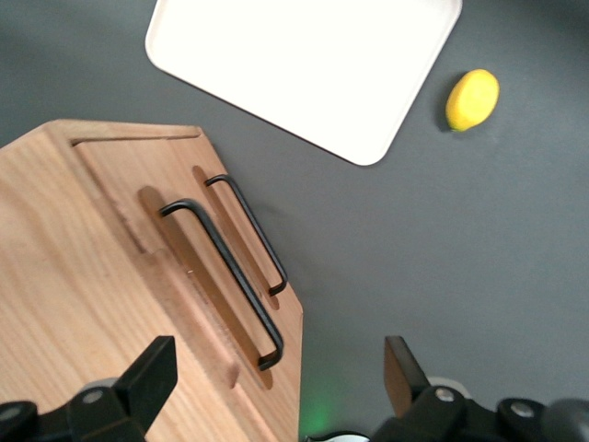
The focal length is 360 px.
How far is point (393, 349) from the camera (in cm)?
12.5
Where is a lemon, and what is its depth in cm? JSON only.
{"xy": [473, 97], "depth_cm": 46.9}
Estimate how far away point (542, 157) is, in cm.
52.4
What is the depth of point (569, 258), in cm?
56.4
